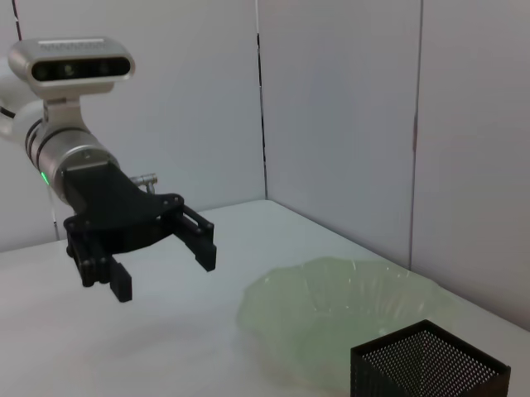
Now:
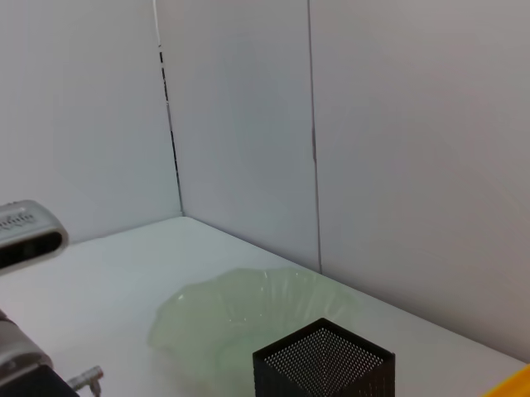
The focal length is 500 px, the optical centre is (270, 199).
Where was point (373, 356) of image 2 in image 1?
[483, 366]
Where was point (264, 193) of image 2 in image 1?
[354, 182]
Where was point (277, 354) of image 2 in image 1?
[376, 352]
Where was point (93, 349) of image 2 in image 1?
[181, 323]
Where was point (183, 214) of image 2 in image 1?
[266, 198]
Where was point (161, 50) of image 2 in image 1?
[258, 35]
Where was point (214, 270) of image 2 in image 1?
[298, 256]
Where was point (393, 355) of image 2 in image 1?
[509, 368]
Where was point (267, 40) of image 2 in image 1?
[371, 21]
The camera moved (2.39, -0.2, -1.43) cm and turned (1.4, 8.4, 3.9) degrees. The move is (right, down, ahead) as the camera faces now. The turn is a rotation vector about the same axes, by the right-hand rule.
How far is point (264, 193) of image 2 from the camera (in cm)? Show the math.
Match in image 1: (354, 182)
Lens distortion: small
With the camera's turn undone = (354, 182) rotated by (-1.4, -8.4, -3.9) degrees = (279, 191)
Parallax in x = 279 - 264 = 15 px
Pixels from centre = 279 - 270 = 9 px
Depth = (focal length · move right - pixels from centre · move ahead) / parallax = (500 · 2.39 - 9 · (-1.43)) / 15 = (1195 - (-12.87)) / 15 = 1207.87 / 15 = 80.5 cm
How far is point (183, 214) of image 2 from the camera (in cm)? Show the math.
Match in image 1: (266, 198)
Lens distortion: small
With the camera's turn undone = (266, 198) rotated by (-1.4, -8.4, -3.9) degrees = (192, 213)
Parallax in x = 192 - 183 = 9 px, too small to triangulate
Depth ≈ 106.3 cm
